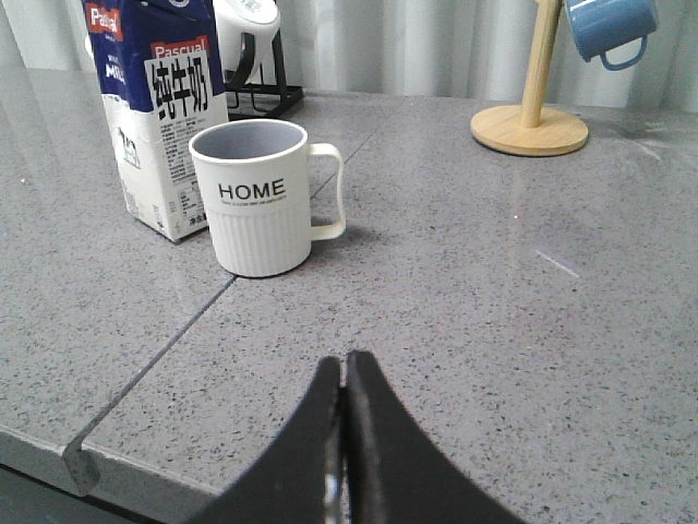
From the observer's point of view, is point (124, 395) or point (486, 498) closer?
point (486, 498)

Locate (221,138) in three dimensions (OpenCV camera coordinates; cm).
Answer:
(-9.2, -8.2, 39.8)

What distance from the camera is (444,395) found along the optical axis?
0.30 meters

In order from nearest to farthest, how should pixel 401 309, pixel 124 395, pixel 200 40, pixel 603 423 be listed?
pixel 603 423
pixel 124 395
pixel 401 309
pixel 200 40

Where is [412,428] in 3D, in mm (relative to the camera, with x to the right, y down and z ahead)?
(10, 28, 84)

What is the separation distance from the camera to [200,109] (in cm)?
41.4

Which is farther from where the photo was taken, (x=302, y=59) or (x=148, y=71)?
(x=302, y=59)

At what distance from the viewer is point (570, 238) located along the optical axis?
0.43m

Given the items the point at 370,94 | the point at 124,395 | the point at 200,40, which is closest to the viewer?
the point at 124,395

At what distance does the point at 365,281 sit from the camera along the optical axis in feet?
1.29

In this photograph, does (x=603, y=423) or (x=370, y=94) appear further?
(x=370, y=94)

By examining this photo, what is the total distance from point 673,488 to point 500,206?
274 mm

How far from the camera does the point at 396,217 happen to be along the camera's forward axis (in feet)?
1.54

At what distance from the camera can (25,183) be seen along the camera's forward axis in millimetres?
562

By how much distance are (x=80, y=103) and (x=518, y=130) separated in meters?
0.62

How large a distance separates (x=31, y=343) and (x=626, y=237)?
1.434 feet

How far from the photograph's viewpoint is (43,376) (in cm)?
32.6

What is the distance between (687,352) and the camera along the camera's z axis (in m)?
0.32

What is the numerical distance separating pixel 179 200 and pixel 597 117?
1.655 ft

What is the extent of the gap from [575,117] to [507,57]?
0.453ft

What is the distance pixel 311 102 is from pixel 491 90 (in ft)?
0.81

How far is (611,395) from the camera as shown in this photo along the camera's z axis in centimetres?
29.4

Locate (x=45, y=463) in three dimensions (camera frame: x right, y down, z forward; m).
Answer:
(-0.160, 0.114, 0.289)
